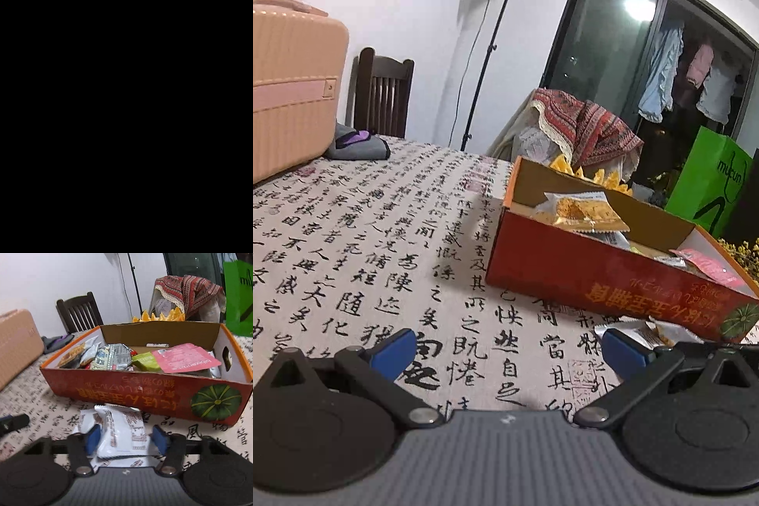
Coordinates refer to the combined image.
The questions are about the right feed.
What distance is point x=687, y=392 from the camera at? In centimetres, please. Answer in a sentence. From the lens, point x=687, y=392 is about 5.9 centimetres away.
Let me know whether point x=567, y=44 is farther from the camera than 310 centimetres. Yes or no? no
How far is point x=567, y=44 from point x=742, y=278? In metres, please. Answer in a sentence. Point x=567, y=44 and point x=742, y=278 sit about 1.929 metres from each other.
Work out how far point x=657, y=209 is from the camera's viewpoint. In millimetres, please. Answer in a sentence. Relative to the camera, point x=657, y=209 sits at a depth of 418 millimetres.
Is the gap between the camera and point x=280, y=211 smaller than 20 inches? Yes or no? yes
